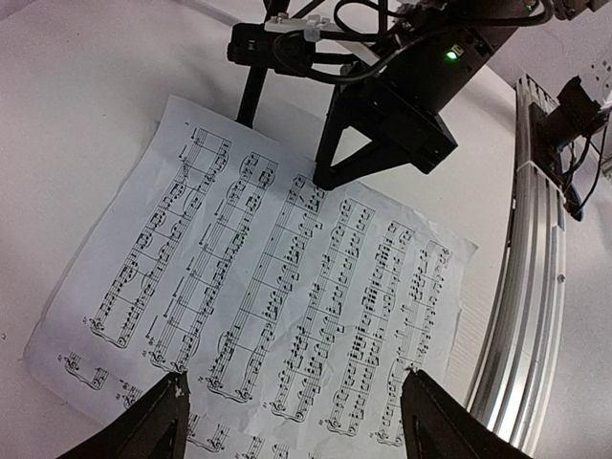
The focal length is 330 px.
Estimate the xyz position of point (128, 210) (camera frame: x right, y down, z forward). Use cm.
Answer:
(-12.4, -1.0, 21.9)

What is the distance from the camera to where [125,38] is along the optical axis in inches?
11.40

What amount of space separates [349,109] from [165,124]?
16.2cm

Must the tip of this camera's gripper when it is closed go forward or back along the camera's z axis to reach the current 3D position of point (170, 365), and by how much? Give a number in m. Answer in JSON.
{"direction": "forward", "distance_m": 0.093}

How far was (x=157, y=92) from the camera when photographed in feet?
0.886

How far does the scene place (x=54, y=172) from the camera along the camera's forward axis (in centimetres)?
21.1

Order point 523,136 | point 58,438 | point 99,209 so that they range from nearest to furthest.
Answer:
point 58,438, point 99,209, point 523,136

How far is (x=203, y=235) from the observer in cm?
22.8

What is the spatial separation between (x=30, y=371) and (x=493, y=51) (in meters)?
0.356

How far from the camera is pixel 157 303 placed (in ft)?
0.654

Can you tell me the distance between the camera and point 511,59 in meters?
0.520

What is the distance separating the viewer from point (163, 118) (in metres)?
0.260

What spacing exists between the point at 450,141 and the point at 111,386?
256 millimetres

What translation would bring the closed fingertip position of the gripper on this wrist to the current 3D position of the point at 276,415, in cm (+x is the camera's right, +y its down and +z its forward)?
(-1.3, 7.4, 9.8)

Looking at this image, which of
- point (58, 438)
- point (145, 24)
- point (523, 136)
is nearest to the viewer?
point (58, 438)

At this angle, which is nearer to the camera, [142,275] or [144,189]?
[142,275]

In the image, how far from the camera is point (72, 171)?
0.216 m

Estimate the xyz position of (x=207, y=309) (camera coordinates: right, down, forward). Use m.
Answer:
(-0.060, 0.057, 0.209)

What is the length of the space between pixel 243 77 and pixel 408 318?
0.903 ft

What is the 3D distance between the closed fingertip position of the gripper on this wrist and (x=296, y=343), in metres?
0.126

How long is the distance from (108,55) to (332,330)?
0.343 m

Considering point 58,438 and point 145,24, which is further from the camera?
point 145,24

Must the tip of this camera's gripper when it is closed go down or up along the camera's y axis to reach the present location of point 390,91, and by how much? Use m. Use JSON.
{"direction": "up", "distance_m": 0.122}

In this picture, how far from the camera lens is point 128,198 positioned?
222 mm

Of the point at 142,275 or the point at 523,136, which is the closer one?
the point at 142,275

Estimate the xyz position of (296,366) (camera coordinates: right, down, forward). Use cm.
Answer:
(0.0, 9.8, 20.9)

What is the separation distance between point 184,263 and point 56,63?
0.880ft
